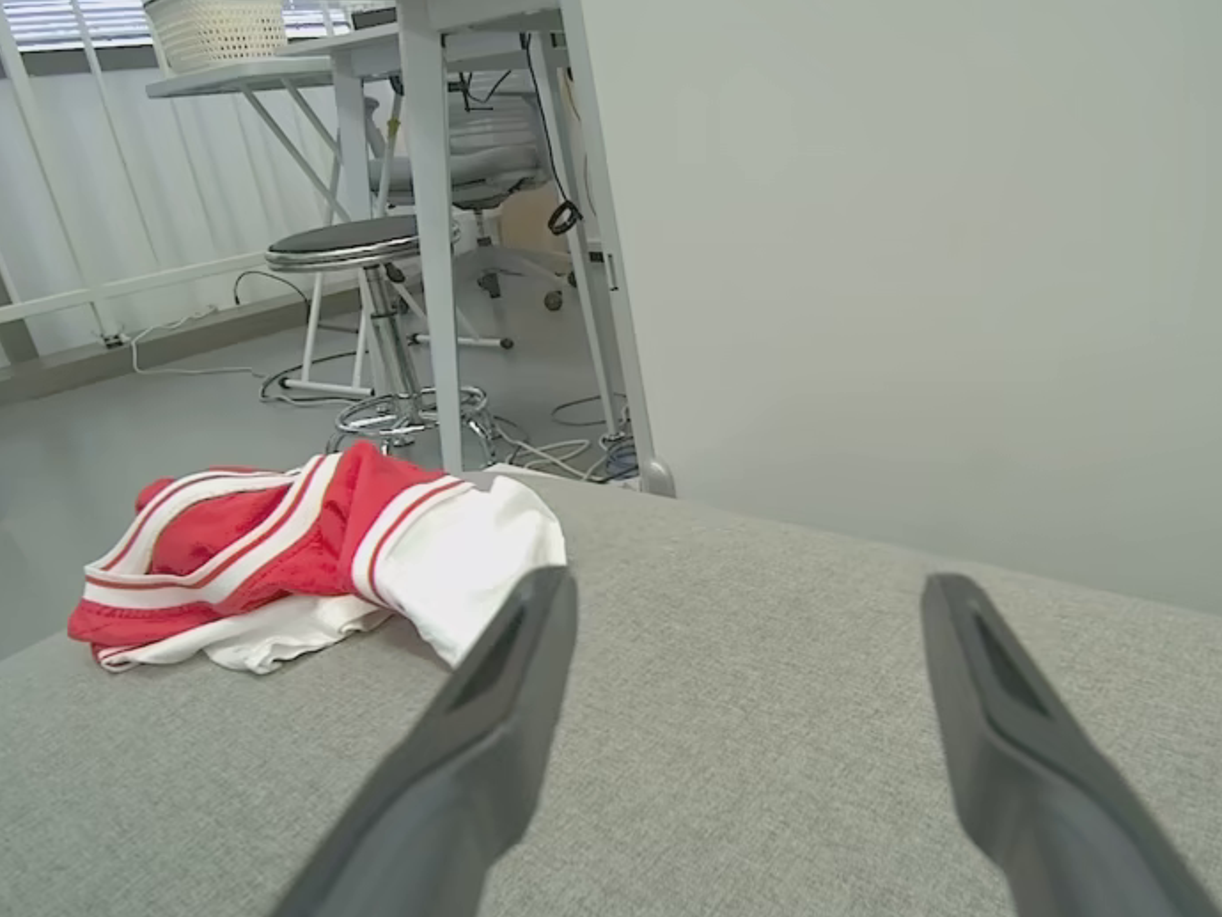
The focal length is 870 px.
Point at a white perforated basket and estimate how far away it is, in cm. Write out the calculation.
Position in the image: (211, 18)
Opposite edges: (152, 35), (281, 9)
Span in pixels = sqrt((281 - 152)^2 + (35 - 9)^2) = 132 px
True span: about 26.4 cm
Depth = focal length * true span / span in pixels = 870 * 26.4 / 132 = 174.0 cm
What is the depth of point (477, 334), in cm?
256.2
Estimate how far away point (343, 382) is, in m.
2.243
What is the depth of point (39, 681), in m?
0.431
